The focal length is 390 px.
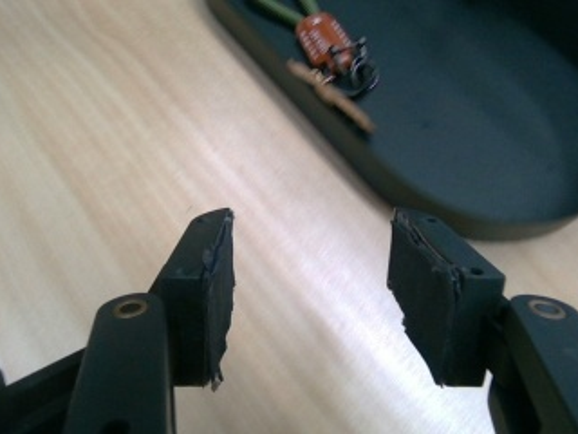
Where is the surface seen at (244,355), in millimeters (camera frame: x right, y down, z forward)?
(-20, 62, 175)

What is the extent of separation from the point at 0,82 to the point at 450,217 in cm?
26.9

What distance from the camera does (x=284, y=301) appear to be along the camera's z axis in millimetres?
183

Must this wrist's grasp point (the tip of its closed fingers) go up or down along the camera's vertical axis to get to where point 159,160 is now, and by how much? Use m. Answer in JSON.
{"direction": "up", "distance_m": 0.037}

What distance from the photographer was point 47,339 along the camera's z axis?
0.18 meters

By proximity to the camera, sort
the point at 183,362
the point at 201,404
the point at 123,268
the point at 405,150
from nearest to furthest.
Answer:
the point at 183,362, the point at 201,404, the point at 123,268, the point at 405,150

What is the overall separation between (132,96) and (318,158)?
0.381ft

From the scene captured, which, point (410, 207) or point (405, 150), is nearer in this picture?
point (410, 207)

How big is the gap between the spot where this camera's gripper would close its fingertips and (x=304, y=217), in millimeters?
86

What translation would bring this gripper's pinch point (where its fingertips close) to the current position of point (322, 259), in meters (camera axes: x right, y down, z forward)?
(0.010, 0.014, 0.078)

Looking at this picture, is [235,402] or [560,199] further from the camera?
[560,199]

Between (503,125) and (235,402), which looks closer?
(235,402)

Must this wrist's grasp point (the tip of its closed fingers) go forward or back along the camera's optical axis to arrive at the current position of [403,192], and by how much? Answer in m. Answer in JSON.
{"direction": "forward", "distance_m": 0.069}

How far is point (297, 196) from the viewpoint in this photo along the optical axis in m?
0.20

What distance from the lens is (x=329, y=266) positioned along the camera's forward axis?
18.9 centimetres

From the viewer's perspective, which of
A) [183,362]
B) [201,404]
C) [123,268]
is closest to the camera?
[183,362]

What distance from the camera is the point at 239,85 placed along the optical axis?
230 mm

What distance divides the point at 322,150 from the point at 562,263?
128mm

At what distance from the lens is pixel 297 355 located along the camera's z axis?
0.17 metres

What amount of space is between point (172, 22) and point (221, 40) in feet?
0.12

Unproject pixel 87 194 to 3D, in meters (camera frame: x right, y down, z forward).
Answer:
(-0.107, -0.012, 0.205)

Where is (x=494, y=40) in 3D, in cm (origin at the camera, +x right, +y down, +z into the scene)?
(12.3, -10.6, 23.8)

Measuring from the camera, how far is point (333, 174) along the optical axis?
20.7 cm

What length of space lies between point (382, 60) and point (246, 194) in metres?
0.12

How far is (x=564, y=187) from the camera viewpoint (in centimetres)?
20.2

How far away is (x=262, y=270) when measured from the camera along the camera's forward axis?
0.619 ft

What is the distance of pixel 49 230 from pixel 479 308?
202mm
